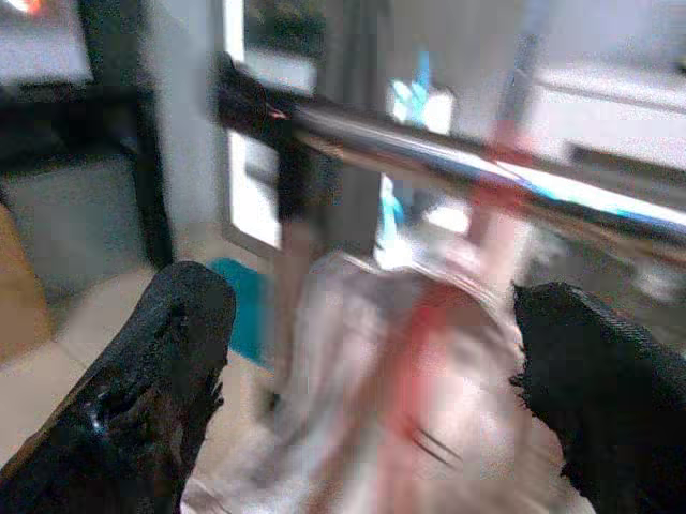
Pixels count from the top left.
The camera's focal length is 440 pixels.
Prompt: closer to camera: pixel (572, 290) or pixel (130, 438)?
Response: pixel (130, 438)

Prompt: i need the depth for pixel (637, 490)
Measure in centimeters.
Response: about 7 centimeters

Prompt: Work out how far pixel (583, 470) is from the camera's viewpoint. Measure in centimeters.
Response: about 8 centimeters

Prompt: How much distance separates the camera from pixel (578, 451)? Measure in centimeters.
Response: about 8 centimeters

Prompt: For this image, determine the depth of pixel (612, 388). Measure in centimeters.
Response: about 7 centimeters

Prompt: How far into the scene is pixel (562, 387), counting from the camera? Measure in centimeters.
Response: about 8 centimeters

